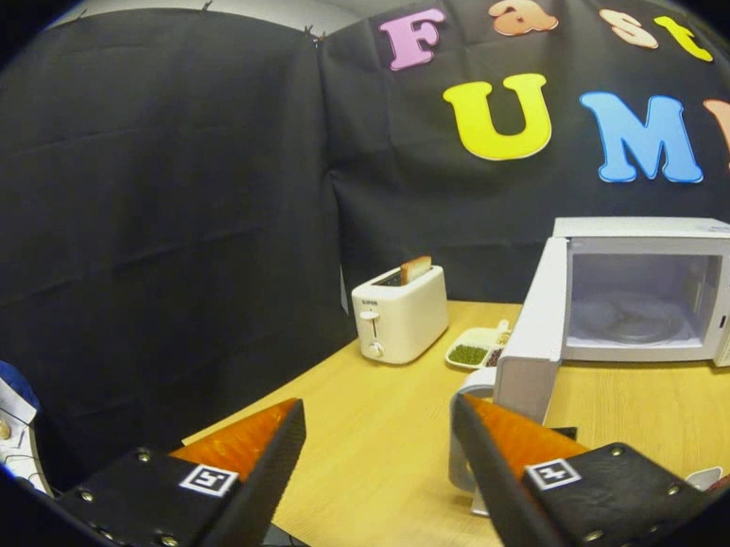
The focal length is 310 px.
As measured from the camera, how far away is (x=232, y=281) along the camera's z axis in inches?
29.93

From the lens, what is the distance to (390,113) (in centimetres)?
87.2

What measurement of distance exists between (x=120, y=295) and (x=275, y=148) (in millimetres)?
623

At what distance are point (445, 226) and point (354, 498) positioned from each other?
0.80 m

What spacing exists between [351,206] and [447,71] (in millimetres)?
612

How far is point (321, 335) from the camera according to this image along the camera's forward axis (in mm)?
979

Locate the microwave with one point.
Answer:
(662, 287)

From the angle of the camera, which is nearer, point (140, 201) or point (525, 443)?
point (525, 443)

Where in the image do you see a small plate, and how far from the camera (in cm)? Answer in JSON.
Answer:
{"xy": [475, 350], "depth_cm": 54.3}

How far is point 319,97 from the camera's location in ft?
2.98

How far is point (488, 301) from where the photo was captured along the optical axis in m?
0.85

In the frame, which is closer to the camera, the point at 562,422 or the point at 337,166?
the point at 562,422

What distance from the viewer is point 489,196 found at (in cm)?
78.7

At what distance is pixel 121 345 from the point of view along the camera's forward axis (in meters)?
0.54

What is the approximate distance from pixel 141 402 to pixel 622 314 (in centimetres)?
108.7

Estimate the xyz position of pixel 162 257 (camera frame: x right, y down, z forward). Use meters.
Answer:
(-0.480, -0.047, 0.619)

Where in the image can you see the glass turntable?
(629, 320)

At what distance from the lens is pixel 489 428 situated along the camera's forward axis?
10.0 cm

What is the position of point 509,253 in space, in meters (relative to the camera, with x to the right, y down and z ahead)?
(0.398, -0.065, 0.791)

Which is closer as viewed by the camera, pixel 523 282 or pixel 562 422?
pixel 562 422

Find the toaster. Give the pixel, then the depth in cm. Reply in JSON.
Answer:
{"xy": [400, 311], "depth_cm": 51.5}
